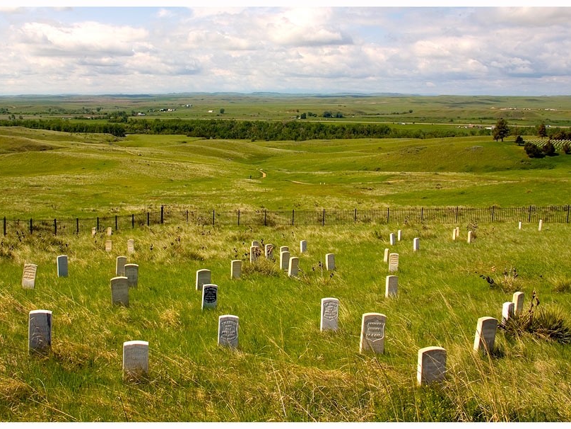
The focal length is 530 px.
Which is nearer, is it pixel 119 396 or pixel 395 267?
pixel 119 396

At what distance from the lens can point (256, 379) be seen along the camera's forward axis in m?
7.62

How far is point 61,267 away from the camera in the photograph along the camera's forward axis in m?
15.4

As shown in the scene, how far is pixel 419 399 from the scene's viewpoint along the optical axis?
672 centimetres

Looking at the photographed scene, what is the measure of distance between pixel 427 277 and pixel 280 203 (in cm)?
3427

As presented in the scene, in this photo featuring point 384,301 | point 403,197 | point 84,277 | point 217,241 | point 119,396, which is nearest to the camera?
point 119,396

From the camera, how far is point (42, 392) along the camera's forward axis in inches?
282

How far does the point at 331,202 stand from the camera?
1961 inches

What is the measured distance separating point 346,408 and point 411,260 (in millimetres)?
12441

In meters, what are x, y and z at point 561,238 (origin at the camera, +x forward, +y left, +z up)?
(24.21, -12.83, -1.13)

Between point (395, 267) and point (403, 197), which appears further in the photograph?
point (403, 197)

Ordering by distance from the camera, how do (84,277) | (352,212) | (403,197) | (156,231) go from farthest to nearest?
(403,197) → (352,212) → (156,231) → (84,277)

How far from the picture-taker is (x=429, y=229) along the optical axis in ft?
94.6

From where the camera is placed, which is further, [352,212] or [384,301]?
[352,212]

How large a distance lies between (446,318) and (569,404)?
4244 millimetres

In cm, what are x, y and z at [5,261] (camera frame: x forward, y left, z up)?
(1795, 941, -158)

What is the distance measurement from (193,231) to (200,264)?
10.4 meters

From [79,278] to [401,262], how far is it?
1031 cm

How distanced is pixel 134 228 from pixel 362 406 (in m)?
27.2

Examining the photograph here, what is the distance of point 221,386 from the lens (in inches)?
294

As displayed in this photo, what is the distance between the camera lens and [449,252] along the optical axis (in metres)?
19.8

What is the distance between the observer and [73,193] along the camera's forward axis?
5426 centimetres

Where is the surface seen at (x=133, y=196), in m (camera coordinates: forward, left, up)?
(54.42, 15.52, 1.85)
